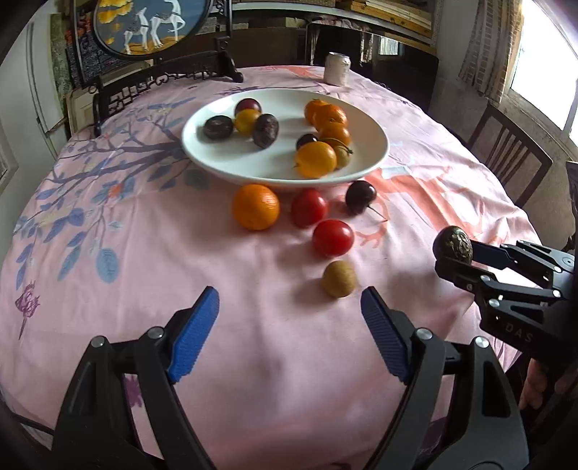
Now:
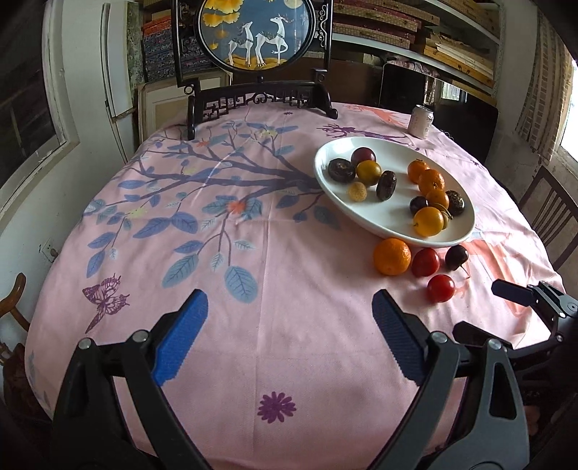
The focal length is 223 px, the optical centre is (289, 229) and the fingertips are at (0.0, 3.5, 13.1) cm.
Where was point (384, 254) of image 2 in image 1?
[241, 205]
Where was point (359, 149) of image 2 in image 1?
[241, 102]
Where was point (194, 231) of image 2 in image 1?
[81, 223]
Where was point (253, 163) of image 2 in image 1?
[141, 144]
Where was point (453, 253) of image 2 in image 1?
[354, 193]
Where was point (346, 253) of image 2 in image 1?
[209, 213]
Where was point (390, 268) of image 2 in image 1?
[250, 220]
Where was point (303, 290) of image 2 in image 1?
[158, 260]
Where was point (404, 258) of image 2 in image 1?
[262, 205]
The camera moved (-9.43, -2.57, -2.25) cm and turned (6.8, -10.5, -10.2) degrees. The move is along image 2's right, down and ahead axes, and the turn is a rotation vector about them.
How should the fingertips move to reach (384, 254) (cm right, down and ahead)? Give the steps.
Same point in image 1: (241, 205)
Lens distortion: too large to triangulate
Depth ≈ 19.3 cm
Right of the camera ≈ 8.9 cm
Down from the camera ≈ 2.4 cm
Offset = (right, down, depth) − fingertips = (8.9, 2.4, 19.3) − (0.0, 3.5, 13.1) = (8.9, -1.1, 6.2) cm
If I closed now, would that point be between the fingertips? no
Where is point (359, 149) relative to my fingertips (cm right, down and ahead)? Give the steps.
Same point in image 1: (241, 102)
Lens distortion: too large to triangulate
Depth ≈ 31.1 cm
Right of the camera ≈ 10.7 cm
Down from the camera ≈ -12.0 cm
Offset = (right, down, depth) − fingertips = (10.7, -12.0, 31.1) − (0.0, 3.5, 13.1) = (10.7, -15.5, 18.0) cm
If I closed now, would that point be between the fingertips? no
